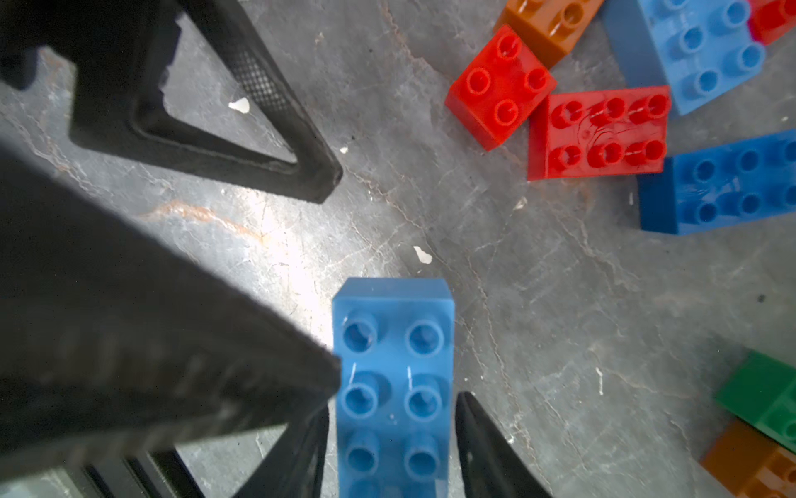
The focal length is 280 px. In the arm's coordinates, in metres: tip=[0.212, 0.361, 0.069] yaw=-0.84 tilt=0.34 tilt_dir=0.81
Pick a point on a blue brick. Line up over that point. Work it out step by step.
Blue brick: at (393, 379)
Where the gripper would land: (392, 407)
Error right in the picture: about 0.001 m
Error up in the picture: about 0.021 m
Picture right, in the arm's axes = (cos(yaw), sin(yaw)) = (cos(-0.84), sin(-0.84)) = (0.667, -0.745)
Picture up, in the arm's axes = (-sin(yaw), cos(yaw)) = (0.745, 0.667)
Move = error right * picture right + error up * picture up = 0.001 * (0.667, -0.745) + 0.021 * (0.745, 0.667) = (0.016, 0.013) m
New position = tip + move = (0.212, 0.361) + (0.016, 0.013) = (0.228, 0.374) m
Distance to move = sqrt(0.016^2 + 0.013^2) = 0.021 m
Lined up before moving (within 0.02 m)? 0.021 >= 0.02, so no
